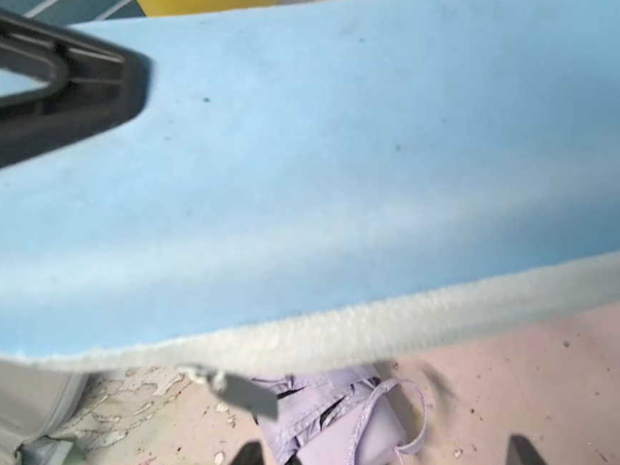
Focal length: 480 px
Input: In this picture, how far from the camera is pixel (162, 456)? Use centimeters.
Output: About 29.5 centimeters
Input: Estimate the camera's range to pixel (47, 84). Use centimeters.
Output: About 11.5 centimeters
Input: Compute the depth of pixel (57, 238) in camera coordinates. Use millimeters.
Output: About 96 millimeters
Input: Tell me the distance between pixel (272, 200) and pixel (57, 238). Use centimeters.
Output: About 4.0 centimeters
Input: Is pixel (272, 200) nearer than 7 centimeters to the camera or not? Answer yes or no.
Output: No
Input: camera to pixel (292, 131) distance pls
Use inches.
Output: About 3.9 inches
